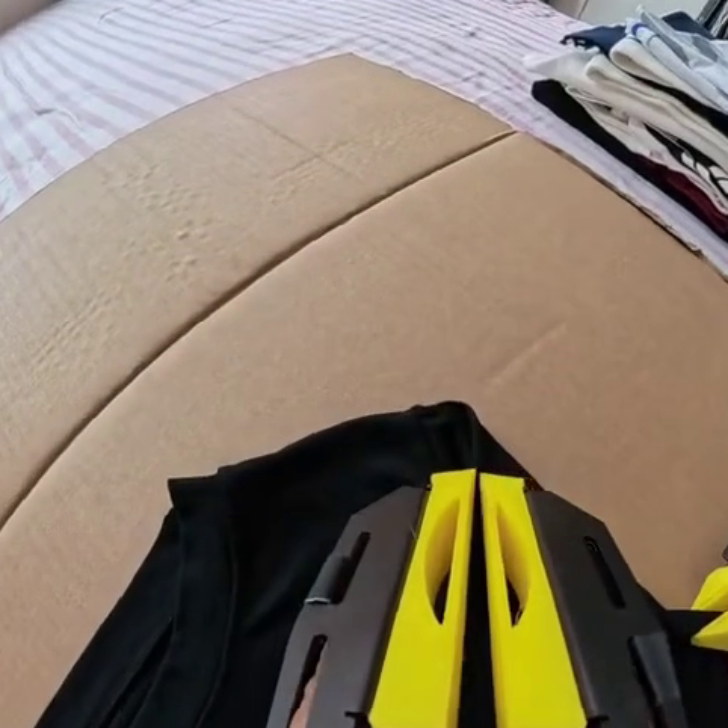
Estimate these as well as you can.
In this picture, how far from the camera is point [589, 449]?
Roughly 9.0 inches.
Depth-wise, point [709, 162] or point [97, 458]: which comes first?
Point [97, 458], it seems.
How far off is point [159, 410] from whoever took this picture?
I'd say 9.4 inches.
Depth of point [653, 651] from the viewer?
Roughly 2.0 inches from the viewpoint.
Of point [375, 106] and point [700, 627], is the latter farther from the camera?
no
